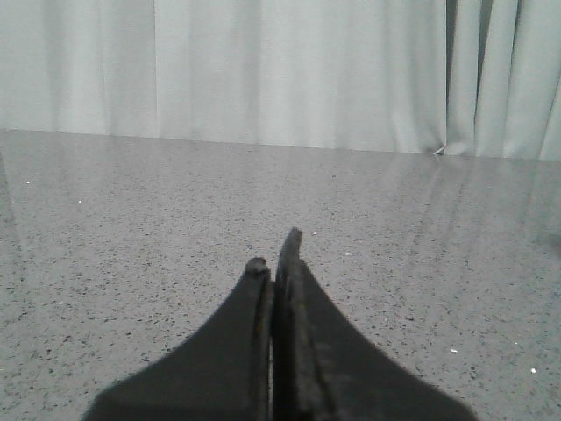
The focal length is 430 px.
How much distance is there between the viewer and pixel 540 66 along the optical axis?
74.7 cm

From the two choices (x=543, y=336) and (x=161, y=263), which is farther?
(x=161, y=263)

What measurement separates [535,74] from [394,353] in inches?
27.00

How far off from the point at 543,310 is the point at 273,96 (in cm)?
55.1

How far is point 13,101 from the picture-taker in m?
0.762

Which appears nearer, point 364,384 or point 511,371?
point 364,384

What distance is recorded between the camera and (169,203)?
48.0cm

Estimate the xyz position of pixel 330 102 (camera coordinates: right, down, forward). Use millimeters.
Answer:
(88, -158, 763)

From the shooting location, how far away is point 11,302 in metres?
0.287

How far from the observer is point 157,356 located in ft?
0.801

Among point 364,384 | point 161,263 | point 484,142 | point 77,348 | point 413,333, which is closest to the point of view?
point 364,384

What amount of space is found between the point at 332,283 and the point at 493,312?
0.114m

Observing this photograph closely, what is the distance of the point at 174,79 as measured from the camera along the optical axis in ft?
2.441

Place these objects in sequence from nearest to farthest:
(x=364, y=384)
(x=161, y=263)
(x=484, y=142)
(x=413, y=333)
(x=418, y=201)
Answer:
(x=364, y=384), (x=413, y=333), (x=161, y=263), (x=418, y=201), (x=484, y=142)

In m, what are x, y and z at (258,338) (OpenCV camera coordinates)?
(-0.004, 0.027, 0.080)

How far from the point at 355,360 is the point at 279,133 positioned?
28.60 inches

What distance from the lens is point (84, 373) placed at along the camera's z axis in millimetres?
229

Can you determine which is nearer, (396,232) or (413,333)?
(413,333)

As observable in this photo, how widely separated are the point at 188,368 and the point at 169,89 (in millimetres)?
737

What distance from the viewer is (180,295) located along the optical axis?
1.001 ft

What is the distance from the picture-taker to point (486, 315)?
0.304 m

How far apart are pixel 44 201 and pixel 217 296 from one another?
27.0cm

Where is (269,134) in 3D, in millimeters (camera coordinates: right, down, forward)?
(-21, -103, 785)
